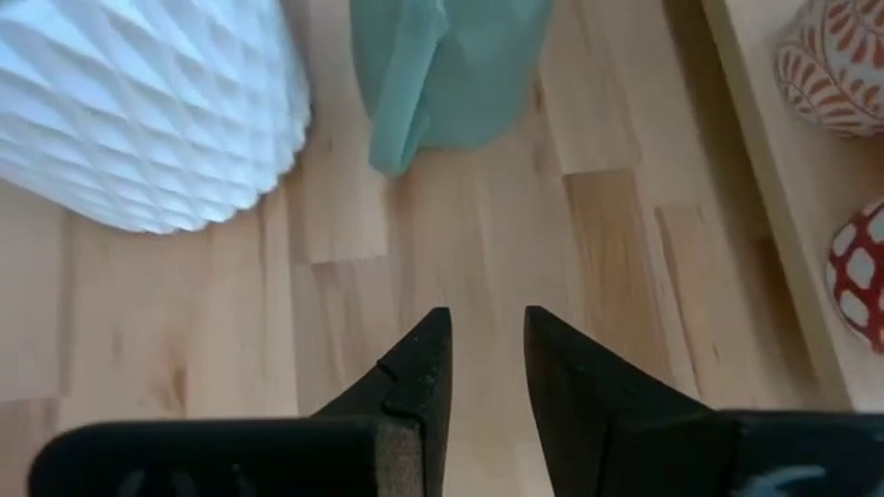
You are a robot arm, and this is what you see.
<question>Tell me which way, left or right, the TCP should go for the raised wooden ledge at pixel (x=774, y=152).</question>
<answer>Right.</answer>
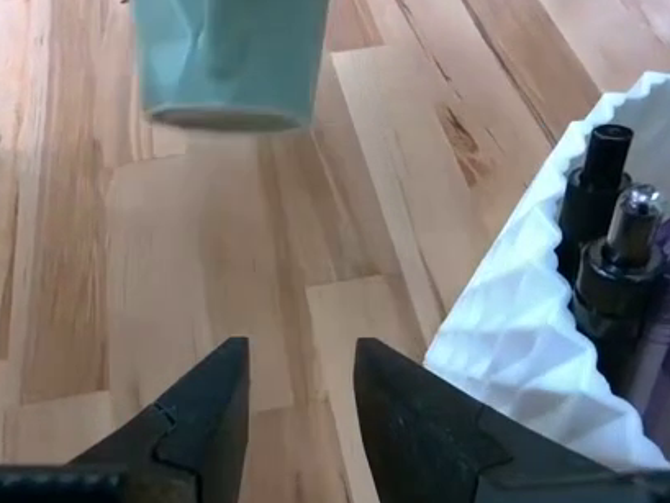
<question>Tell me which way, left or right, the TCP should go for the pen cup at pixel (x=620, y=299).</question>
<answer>Right.</answer>
